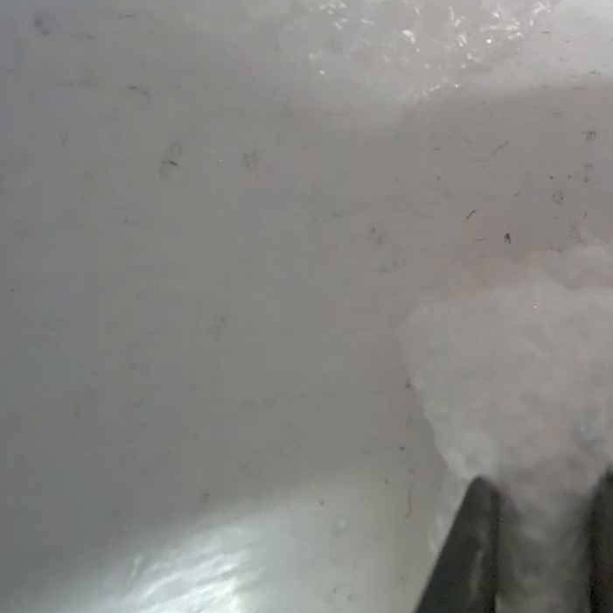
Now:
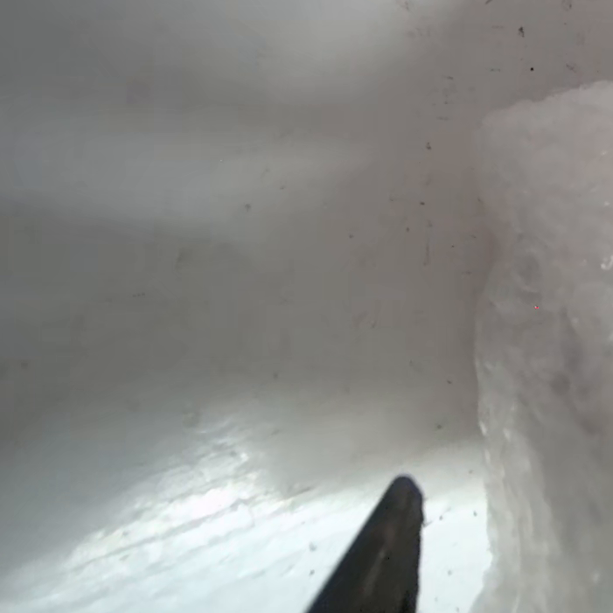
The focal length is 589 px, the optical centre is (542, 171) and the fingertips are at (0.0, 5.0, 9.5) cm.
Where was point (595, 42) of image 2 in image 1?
[589, 229]
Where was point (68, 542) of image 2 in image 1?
out of view
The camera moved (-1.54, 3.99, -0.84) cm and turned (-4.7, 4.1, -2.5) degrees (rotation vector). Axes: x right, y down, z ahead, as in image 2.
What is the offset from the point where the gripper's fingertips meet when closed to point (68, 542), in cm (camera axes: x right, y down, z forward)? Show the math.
Match in image 1: out of view, so can't triangulate
Depth ≈ 10.7 cm
Right of the camera ≈ -8.6 cm
Down from the camera ≈ 6.4 cm
Offset = (right, down, depth) − fingertips = (-8.6, 6.4, 10.7) − (0.0, 5.0, 9.5) = (-8.6, 1.4, 1.2) cm
Would the fingertips close on that exact spot? no
